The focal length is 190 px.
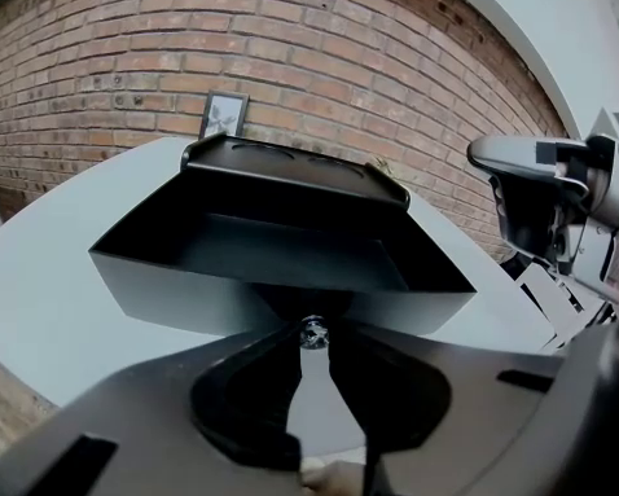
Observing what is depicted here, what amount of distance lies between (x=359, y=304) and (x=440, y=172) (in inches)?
29.39

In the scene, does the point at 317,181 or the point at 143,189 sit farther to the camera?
the point at 143,189

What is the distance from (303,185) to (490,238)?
1288 millimetres

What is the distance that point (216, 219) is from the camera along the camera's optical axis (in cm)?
19.0

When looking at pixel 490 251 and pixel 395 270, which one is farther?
pixel 490 251

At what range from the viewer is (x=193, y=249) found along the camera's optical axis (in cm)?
15.9

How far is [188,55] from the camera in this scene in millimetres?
312

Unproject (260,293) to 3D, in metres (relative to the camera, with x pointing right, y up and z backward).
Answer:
(-0.027, -0.026, -0.108)

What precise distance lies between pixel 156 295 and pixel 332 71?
1.953ft

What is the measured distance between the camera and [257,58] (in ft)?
1.154

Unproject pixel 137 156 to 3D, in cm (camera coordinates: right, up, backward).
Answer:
(-35.5, 17.7, -29.5)

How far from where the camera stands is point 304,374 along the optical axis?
114mm

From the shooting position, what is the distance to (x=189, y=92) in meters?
0.378

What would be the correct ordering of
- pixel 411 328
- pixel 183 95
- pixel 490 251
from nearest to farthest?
pixel 411 328, pixel 183 95, pixel 490 251

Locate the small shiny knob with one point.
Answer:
[311,333]

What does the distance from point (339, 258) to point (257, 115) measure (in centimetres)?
47.8

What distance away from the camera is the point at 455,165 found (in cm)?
60.0

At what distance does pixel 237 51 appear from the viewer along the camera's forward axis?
0.330 m
